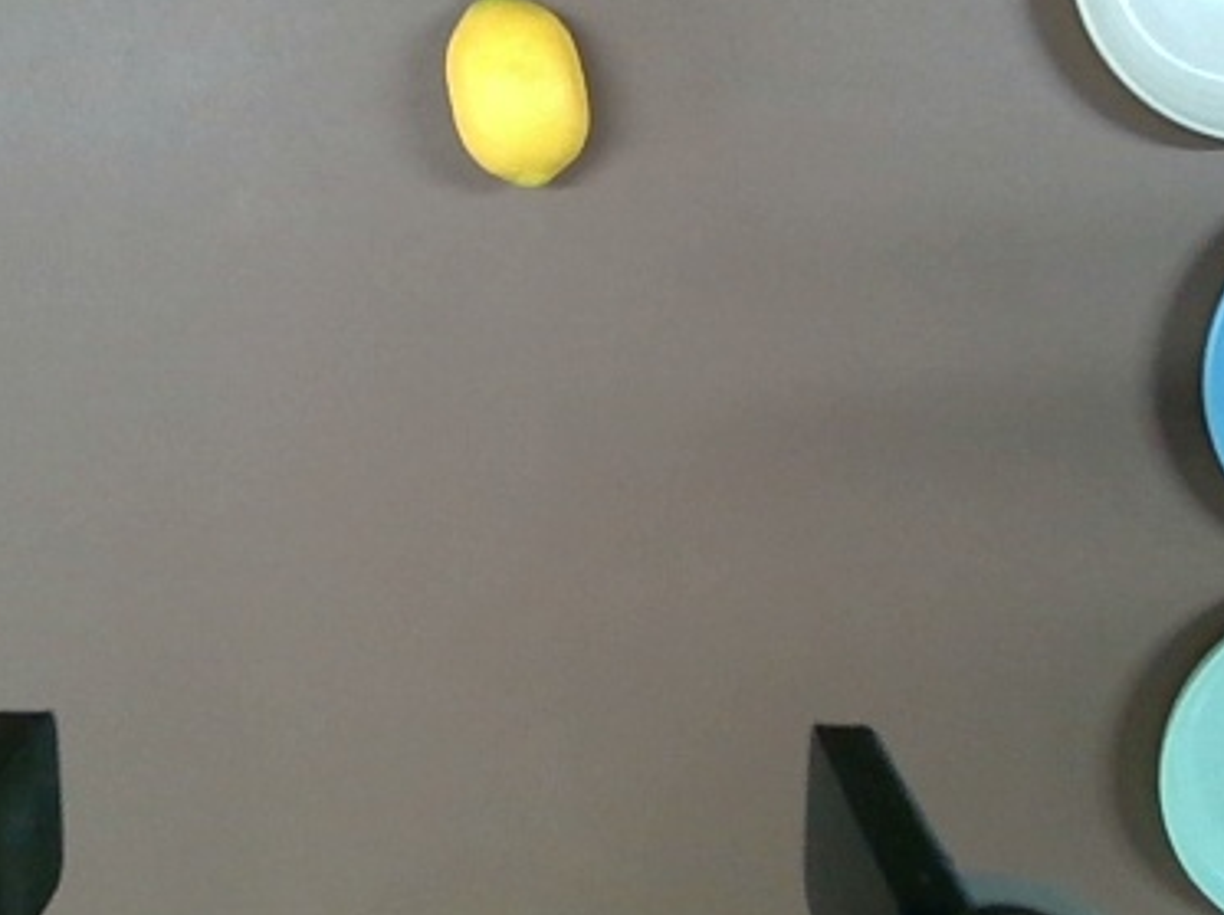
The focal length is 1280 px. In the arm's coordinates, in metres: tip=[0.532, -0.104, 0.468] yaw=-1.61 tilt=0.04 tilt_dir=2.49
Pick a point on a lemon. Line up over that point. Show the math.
Lemon: at (516, 80)
Spot straight below the gripper: (517, 316)
Error right in the picture ~ 0.004 m
Error up in the picture ~ 0.112 m
Picture right, in the arm's axes = (cos(yaw), sin(yaw)) = (cos(-1.61), sin(-1.61)) = (-0.039, -0.999)
Picture up, in the arm's axes = (-sin(yaw), cos(yaw)) = (0.999, -0.039)
Move = error right * picture right + error up * picture up = 0.004 * (-0.039, -0.999) + 0.112 * (0.999, -0.039) = (0.112, -0.008) m
New position = tip + move = (0.532, -0.104) + (0.112, -0.008) = (0.644, -0.112) m
Length of the move = sqrt(0.112**2 + (-0.008)**2) = 0.112 m
Already lined up (within 0.02 m)? 0.112 >= 0.02, so no
